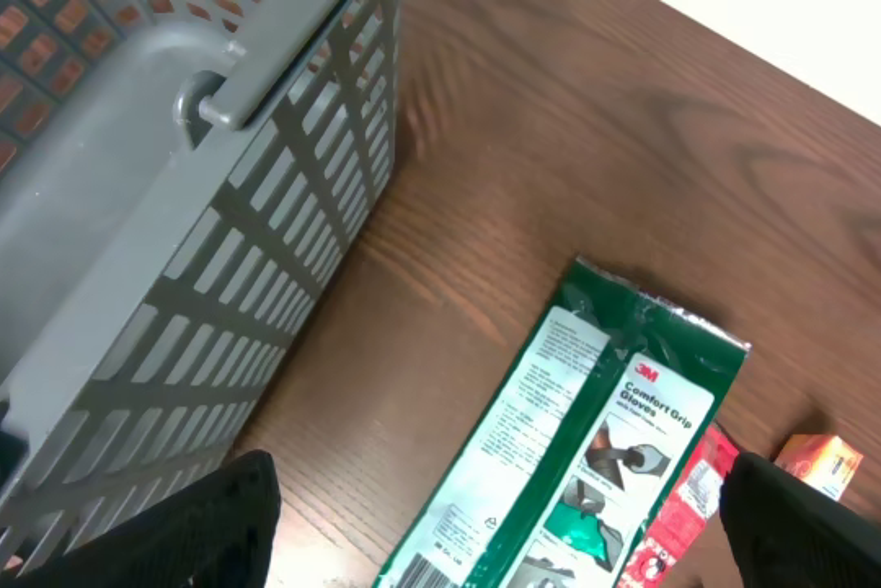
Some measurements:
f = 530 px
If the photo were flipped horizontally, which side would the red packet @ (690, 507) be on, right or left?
left
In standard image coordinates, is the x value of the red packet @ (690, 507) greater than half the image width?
yes
